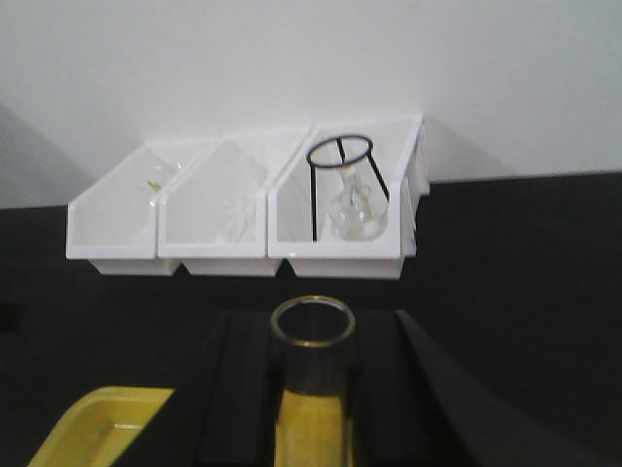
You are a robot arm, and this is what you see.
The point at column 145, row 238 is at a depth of 762 mm.
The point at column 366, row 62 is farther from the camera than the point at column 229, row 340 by 523 mm.
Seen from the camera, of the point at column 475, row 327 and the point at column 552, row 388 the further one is the point at column 475, row 327.
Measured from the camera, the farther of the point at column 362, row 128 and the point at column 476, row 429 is the point at column 362, row 128.
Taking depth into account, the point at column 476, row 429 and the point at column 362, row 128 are 620 mm apart.
